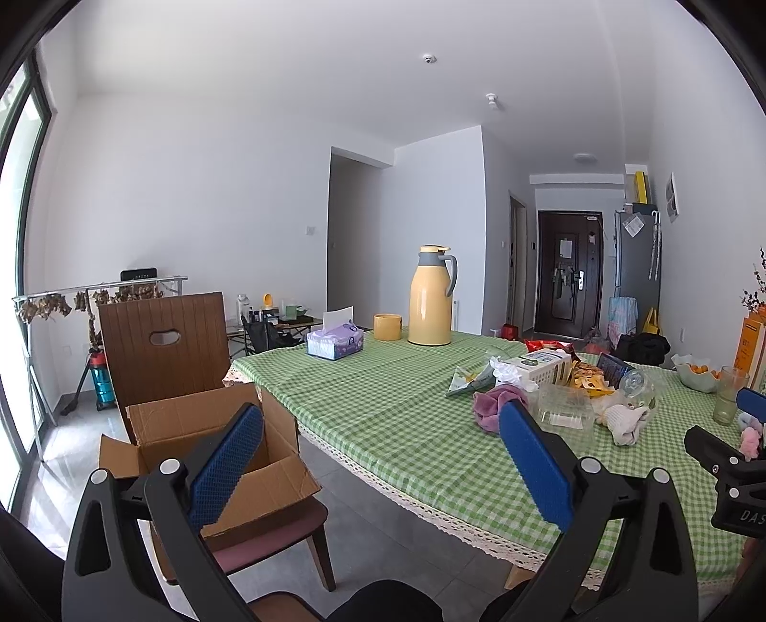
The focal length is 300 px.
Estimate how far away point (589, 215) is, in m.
3.801
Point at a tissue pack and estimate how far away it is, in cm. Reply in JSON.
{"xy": [333, 344], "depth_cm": 74.2}
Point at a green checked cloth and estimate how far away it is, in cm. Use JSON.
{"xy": [378, 405], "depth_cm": 50.6}
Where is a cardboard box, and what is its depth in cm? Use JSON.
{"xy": [277, 480], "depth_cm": 42.1}
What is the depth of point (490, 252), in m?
3.120
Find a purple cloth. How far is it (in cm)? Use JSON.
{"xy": [488, 405], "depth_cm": 39.6}
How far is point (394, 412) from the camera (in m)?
0.477
